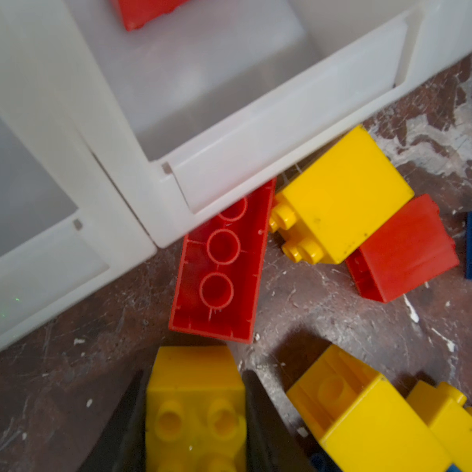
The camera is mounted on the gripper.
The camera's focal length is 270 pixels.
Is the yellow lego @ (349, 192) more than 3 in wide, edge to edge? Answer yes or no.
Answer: no
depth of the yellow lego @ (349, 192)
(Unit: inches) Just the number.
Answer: 3.8
